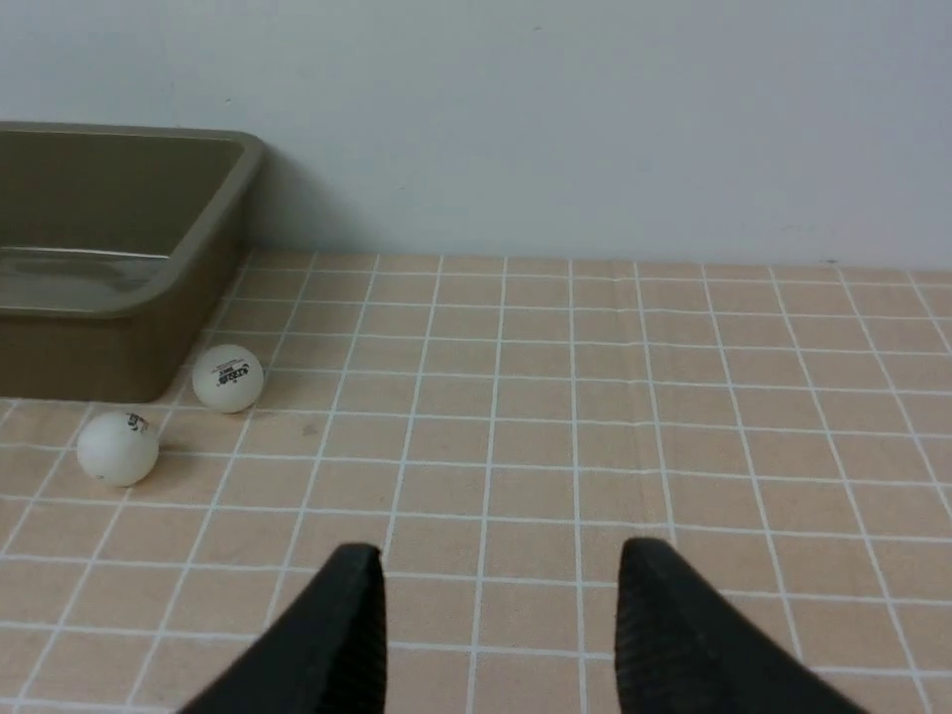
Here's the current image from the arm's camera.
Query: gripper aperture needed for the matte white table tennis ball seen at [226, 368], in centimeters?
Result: About 3.9 cm.
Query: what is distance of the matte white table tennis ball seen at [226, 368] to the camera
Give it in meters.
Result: Close to 0.511 m.
